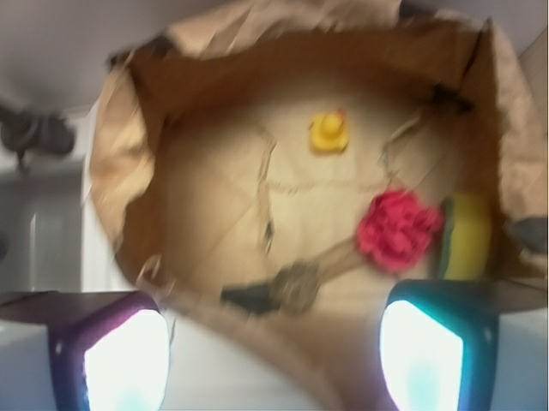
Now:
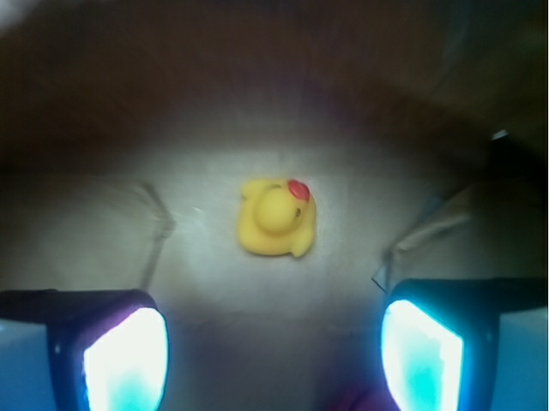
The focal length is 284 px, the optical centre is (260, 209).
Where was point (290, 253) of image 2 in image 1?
[337, 150]
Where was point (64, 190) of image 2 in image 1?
[214, 130]
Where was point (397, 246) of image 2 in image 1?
[390, 142]
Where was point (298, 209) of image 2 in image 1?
[343, 122]
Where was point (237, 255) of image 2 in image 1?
[310, 153]
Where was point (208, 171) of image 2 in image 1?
[290, 114]
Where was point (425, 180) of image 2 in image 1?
[403, 109]
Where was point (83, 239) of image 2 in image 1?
[229, 153]
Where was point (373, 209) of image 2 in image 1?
[377, 125]
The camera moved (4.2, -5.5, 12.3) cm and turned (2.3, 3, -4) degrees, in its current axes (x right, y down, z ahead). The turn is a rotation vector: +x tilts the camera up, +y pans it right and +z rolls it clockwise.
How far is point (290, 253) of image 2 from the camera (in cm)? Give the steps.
Same point in image 1: (337, 150)
Lens distortion: small
Without the rotation = (337, 150) rotated by (-2.3, -3, 4) degrees = (324, 167)
Parallax in y = 167 − 253 = -86 px
Pixels from centre = 167 − 209 = -42 px
Depth = (focal length × move down − pixels from centre × move ahead) ÷ parallax = (284 × (-5.5) − (-42) × 12.3) ÷ (-86) = (-1562 − (-516.6)) ÷ (-86) = -1045.4 ÷ (-86) = 12.2 cm
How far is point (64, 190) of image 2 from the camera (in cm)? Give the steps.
Same point in image 1: (214, 130)
Lens distortion: too large to triangulate
Estimated depth ≈ 12.8 cm
